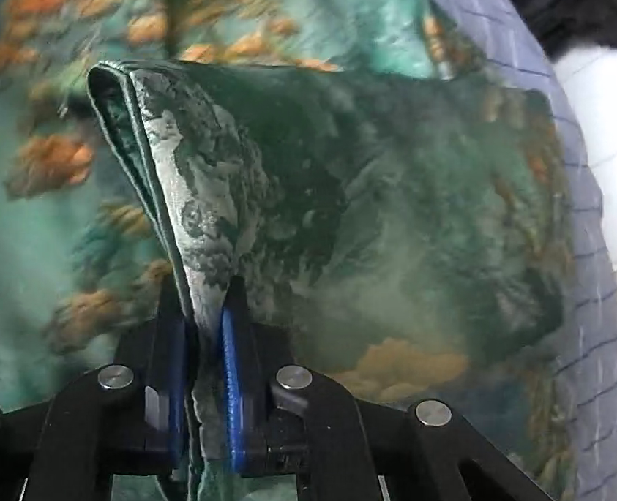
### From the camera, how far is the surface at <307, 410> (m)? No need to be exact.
0.08 m

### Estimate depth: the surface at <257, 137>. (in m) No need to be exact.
0.14 m

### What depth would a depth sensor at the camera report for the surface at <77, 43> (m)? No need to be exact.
0.14 m

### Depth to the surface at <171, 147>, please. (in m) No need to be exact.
0.11 m

